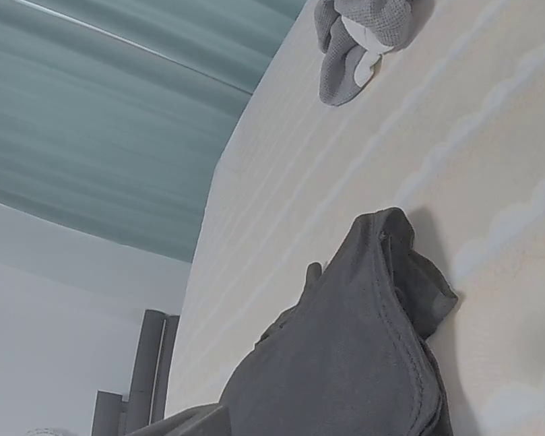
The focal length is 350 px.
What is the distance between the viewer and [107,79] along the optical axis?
5.807ft

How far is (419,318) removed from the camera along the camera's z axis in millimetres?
164

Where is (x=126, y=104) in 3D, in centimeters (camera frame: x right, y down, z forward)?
(-80.9, -59.8, 187.8)

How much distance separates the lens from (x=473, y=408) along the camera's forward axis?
0.410ft

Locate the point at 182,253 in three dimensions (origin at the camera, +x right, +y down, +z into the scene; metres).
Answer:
(-0.726, 0.279, 2.884)

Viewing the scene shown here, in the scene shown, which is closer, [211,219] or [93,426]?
[211,219]

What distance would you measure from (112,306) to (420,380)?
2886 mm

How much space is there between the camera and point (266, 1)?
1414mm

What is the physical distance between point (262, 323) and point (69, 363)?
2.726 m

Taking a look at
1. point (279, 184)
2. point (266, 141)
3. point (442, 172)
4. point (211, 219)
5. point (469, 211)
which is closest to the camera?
point (469, 211)

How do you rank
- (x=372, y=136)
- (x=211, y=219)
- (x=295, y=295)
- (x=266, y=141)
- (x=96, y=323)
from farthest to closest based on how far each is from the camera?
(x=96, y=323), (x=211, y=219), (x=266, y=141), (x=295, y=295), (x=372, y=136)

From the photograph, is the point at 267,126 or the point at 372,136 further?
the point at 267,126

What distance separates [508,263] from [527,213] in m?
0.025

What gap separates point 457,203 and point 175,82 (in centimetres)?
182.4

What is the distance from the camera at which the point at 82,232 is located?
8.981 ft

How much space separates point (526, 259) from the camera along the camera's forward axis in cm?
12.4

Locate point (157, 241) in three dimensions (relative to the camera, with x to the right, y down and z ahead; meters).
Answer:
(-0.903, 0.175, 2.786)

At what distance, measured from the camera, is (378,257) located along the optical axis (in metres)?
0.181

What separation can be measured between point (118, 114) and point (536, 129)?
2.115m

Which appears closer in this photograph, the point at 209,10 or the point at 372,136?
the point at 372,136

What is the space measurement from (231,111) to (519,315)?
1.874 meters

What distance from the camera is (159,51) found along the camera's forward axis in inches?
64.62

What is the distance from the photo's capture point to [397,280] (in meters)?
0.178
